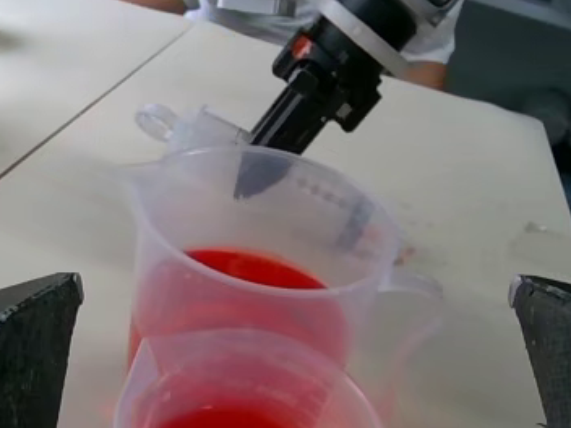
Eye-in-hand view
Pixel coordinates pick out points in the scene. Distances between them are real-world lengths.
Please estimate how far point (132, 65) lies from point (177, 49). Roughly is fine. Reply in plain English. roughly 73 mm
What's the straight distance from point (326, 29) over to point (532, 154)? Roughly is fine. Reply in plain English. Straight line: 346 mm.
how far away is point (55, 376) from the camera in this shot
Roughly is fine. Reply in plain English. Depth: 85 mm.
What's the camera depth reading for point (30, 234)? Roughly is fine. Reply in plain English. Roughly 344 mm from the viewpoint.
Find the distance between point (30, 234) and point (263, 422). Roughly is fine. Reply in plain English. Approximately 199 mm.
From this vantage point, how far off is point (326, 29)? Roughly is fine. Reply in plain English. That's 340 mm.
